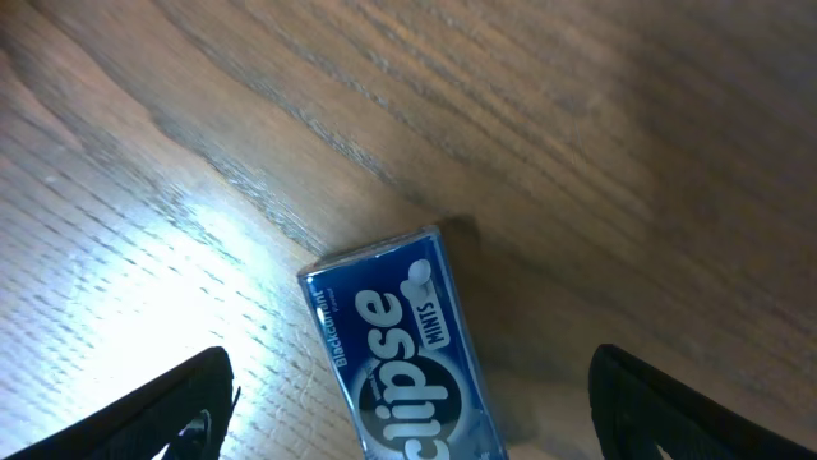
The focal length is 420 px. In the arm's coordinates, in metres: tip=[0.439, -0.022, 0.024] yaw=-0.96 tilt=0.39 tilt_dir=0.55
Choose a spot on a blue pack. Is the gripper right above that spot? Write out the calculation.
Blue pack: pixel (378, 289)
Going straight down, the gripper lands at: (403, 361)
Offset right in the picture ≈ -0.006 m
Offset up in the picture ≈ 0.019 m
Picture right, in the arm's axes = (cos(yaw), sin(yaw)) = (cos(-0.96), sin(-0.96)) = (0.574, -0.819)
Picture up, in the arm's axes = (-sin(yaw), cos(yaw)) = (0.819, 0.574)
Move = offset right × picture right + offset up × picture up = -0.006 × (0.574, -0.819) + 0.019 × (0.819, 0.574) = (0.012, 0.016) m
New position = tip + move = (0.439, -0.022) + (0.012, 0.016) = (0.451, -0.006) m
Length of the move = √(0.012² + 0.016²) = 0.02000 m
Lined up (within 0.02 m)? 0.02000 ≥ 0.02, so no
